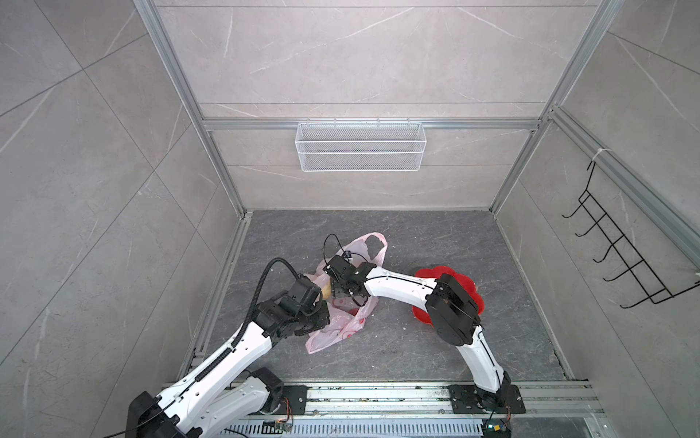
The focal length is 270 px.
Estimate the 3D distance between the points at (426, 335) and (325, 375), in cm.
34.2
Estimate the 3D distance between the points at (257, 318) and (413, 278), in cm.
34.1
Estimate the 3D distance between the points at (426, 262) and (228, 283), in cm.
76.3
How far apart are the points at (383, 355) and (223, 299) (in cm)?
59.5
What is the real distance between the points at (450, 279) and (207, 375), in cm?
48.1
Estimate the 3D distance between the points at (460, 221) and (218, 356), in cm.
105.6
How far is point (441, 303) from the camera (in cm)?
52.4
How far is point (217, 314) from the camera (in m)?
0.930
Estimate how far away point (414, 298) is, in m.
0.575
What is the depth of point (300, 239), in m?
1.127
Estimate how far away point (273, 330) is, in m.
0.512
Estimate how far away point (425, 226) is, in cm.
117.6
